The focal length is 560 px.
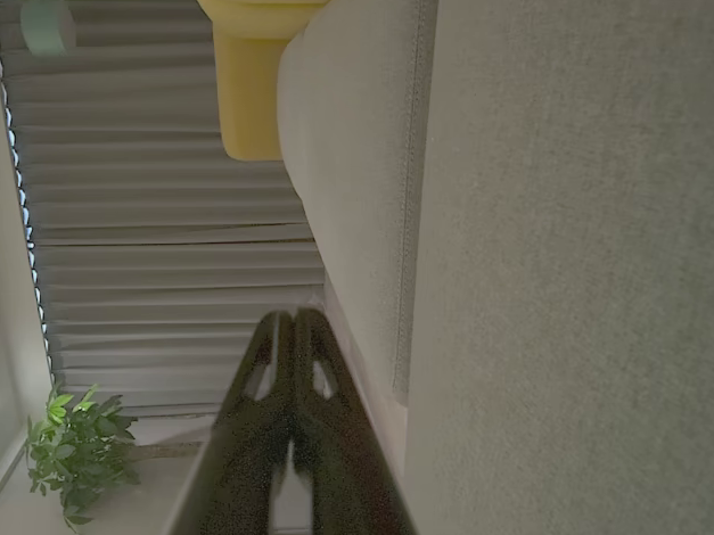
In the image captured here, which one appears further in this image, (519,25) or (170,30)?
(170,30)

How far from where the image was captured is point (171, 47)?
3.341 metres

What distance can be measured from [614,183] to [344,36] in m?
0.712

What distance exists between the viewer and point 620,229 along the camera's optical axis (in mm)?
178

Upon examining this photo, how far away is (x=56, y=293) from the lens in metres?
3.675

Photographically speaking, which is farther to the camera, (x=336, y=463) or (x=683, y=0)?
(x=683, y=0)

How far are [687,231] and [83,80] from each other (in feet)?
12.444

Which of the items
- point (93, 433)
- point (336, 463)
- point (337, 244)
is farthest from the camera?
point (93, 433)

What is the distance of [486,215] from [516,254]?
0.034m

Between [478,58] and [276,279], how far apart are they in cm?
368.7

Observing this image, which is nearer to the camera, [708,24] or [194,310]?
[708,24]

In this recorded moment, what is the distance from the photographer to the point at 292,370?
85 mm

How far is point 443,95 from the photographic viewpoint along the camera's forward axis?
0.346 metres

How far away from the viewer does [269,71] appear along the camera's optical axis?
8.803 ft

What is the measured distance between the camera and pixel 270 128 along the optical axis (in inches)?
112.72

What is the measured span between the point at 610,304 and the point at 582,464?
0.057 meters

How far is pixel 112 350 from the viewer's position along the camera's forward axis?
387.0 cm

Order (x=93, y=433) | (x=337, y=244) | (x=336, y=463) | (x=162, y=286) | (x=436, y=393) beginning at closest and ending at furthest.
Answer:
(x=336, y=463), (x=436, y=393), (x=337, y=244), (x=93, y=433), (x=162, y=286)

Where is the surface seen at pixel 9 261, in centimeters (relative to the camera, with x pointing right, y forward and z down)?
(-233.7, 351.7, -4.6)

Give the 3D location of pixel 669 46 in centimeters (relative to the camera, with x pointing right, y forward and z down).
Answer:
(8.2, 15.9, -5.9)

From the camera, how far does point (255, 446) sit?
0.070 m

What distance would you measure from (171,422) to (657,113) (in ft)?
14.236

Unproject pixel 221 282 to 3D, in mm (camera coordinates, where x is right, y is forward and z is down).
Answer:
(-953, 3853, 107)
